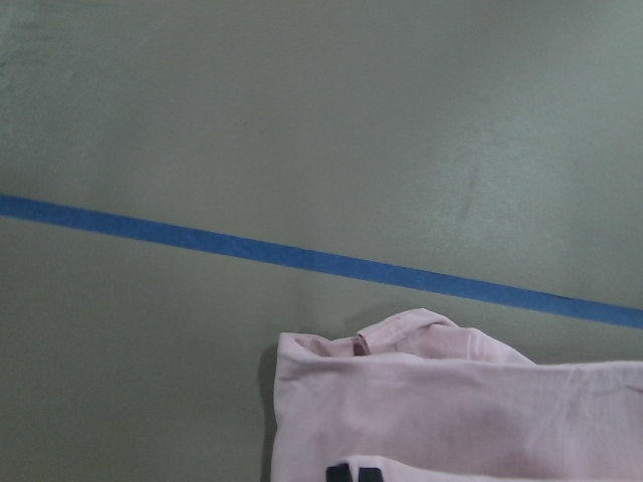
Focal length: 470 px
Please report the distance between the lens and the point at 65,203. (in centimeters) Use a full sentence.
The range from the camera to the point at 65,203 is 21.9 cm.

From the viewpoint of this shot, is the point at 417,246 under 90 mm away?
No.

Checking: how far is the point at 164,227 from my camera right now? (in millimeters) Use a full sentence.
The z-distance from the camera to the point at 164,227 is 219 mm.

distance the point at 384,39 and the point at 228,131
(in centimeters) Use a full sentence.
Between the point at 384,39 and the point at 228,131, the distance is 10.7 cm.

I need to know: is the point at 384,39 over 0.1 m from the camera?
Yes.

